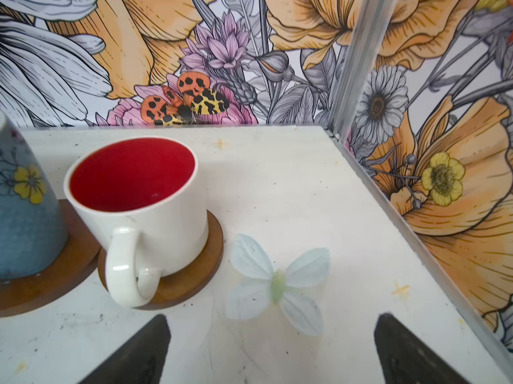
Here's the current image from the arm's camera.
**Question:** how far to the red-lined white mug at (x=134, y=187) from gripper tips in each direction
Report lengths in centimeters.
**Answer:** It's 12.1 centimetres to the left, 1.1 centimetres up and 12.0 centimetres forward.

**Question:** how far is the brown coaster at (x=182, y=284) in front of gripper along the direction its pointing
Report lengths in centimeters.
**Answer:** Around 7.6 centimetres forward.

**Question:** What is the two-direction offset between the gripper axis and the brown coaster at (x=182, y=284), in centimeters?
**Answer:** In the tool frame, pointing the fingers straight at the brown coaster at (x=182, y=284) calls for a shift of 7.5 centimetres to the left and 5.5 centimetres down.

